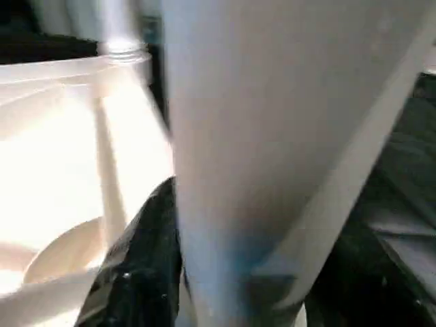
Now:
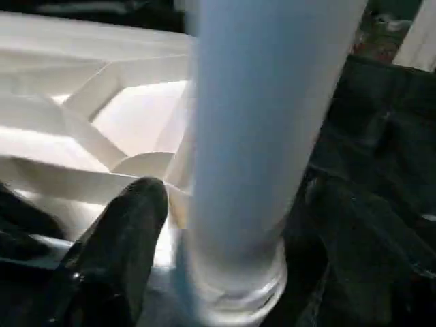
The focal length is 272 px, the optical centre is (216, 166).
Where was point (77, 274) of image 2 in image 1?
on the gripper
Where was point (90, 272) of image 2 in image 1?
on the gripper
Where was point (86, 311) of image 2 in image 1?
on the gripper
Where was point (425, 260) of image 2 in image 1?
on the gripper
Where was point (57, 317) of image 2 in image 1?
on the gripper
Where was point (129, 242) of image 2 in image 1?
on the gripper
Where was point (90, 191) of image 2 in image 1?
out of view
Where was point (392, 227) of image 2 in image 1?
on the gripper
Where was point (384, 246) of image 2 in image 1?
on the gripper
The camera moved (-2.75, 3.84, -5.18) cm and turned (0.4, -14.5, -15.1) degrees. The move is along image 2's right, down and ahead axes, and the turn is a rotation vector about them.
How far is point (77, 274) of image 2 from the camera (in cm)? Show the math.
Match in image 1: it moves with the camera, so can't triangulate
Estimated depth ≈ 5.1 cm
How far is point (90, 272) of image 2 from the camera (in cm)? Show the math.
Match in image 1: it moves with the camera, so can't triangulate
Estimated depth ≈ 5.2 cm
